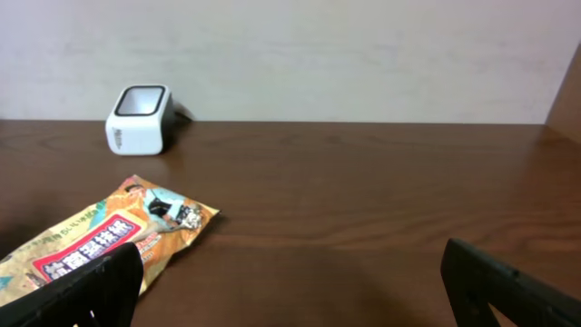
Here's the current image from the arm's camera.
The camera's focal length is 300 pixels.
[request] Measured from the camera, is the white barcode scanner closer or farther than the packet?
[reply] Farther
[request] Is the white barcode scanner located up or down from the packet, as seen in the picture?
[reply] Up
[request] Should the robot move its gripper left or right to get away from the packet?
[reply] Right
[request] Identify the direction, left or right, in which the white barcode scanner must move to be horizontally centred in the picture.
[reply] Right
